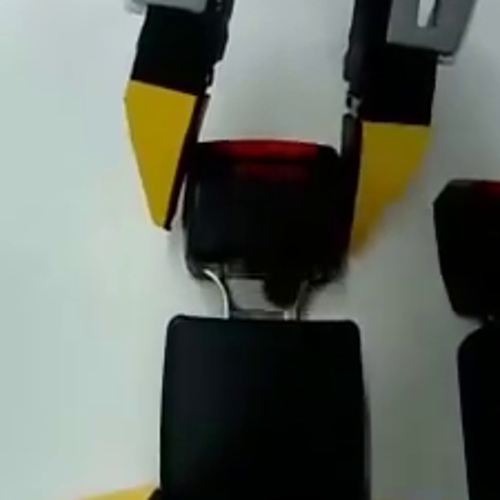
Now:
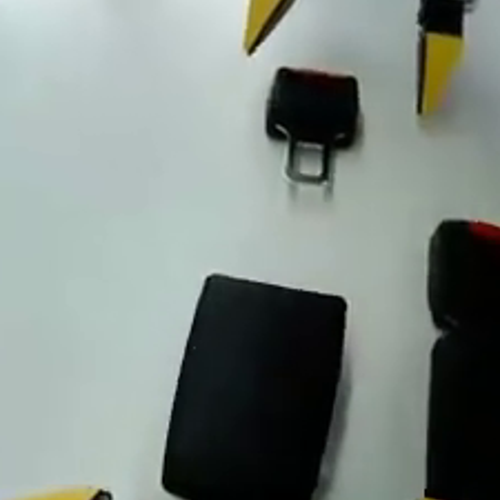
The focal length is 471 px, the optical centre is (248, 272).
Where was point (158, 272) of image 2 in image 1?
[112, 296]
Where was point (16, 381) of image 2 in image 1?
out of view
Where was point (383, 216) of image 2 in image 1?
hidden
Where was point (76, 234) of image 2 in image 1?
[7, 262]
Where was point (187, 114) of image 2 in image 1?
[117, 83]
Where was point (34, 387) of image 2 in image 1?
out of view
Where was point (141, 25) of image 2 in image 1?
out of view
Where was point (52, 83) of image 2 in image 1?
out of view
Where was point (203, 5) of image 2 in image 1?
out of view
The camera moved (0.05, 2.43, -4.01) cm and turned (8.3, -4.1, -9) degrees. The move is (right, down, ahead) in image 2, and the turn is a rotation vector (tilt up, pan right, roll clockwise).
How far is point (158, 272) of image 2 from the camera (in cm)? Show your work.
In image 1: (112, 296)
Lens distortion: small
With the camera's turn undone = (112, 296) rotated by (-8.3, 4.1, 9) degrees = (139, 345)
Parallax in y = 345 - 272 = 73 px
Pixels from centre = 345 - 272 = 73 px
Depth = (focal length × move down - pixels from centre × move ahead) / parallax = (471 × 2.43 - 73 × (-4.01)) / 73 = (1144.53 - (-292.73)) / 73 = 1437.26 / 73 = 19.7 cm
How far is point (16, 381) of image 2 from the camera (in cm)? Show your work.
In image 1: out of view, so can't triangulate
Estimated depth ≈ 16.5 cm
